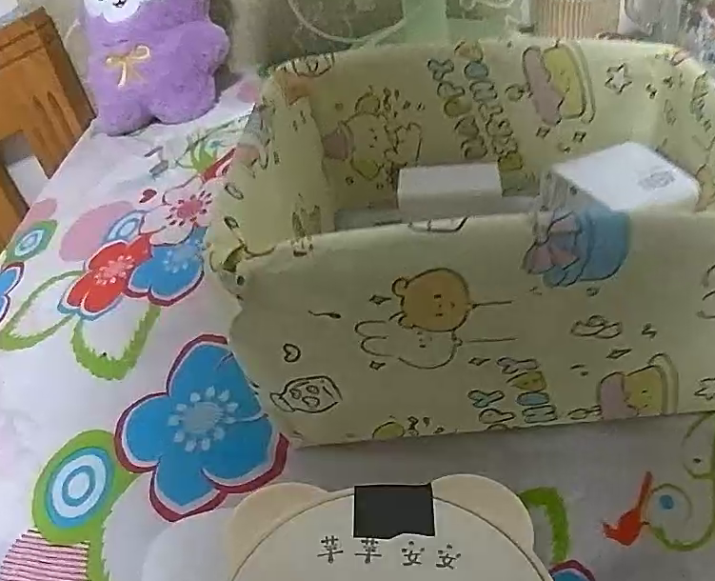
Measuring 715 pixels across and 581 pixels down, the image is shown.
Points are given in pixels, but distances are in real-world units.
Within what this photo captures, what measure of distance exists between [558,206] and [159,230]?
0.249 metres

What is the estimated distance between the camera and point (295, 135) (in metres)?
0.264

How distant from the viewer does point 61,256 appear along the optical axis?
380 mm

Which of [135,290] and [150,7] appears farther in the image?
[150,7]

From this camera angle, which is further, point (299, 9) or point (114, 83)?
point (299, 9)

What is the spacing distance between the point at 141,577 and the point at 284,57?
20.38 inches

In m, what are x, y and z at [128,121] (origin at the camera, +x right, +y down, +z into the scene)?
(-0.210, -0.167, 0.503)

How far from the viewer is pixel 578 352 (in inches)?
6.79

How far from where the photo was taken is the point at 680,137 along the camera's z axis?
243 mm

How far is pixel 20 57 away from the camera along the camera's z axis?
1.646ft

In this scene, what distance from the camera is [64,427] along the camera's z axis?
260mm

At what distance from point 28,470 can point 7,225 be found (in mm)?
529

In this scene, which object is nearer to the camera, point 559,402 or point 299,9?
point 559,402

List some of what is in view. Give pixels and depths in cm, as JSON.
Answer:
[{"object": "yellow cartoon-print fabric bin", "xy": [525, 311], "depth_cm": 16.0}, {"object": "purple plush toy", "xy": [148, 16], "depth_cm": 44.5}]

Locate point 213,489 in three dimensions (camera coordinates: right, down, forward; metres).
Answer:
(-0.058, 0.077, 0.219)

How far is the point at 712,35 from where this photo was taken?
39.2 centimetres

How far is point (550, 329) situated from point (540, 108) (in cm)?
15.1

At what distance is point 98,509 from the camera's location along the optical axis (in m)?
0.222
